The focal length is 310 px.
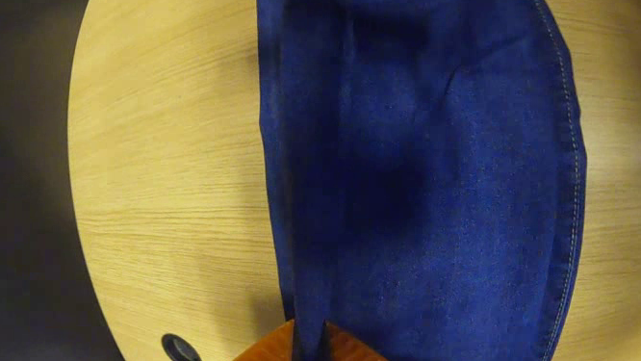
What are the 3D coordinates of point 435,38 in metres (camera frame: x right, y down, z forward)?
(0.068, -0.096, 0.156)

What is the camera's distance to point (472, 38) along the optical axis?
0.490ft

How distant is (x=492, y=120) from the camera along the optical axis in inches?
5.92

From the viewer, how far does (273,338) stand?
122 mm

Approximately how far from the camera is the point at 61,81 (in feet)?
1.059

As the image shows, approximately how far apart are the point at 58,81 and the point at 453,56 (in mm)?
508

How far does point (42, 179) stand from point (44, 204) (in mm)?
41

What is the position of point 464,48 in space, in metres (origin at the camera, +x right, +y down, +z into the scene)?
(0.085, -0.089, 0.152)

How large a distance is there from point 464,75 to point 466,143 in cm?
4.5

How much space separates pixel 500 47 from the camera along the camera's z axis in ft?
0.477

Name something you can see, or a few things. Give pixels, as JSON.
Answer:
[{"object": "blue jeans", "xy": [423, 137]}, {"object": "wooden table", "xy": [164, 167]}]

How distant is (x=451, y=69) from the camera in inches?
6.09

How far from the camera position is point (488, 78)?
0.490 feet

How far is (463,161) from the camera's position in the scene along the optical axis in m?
0.156
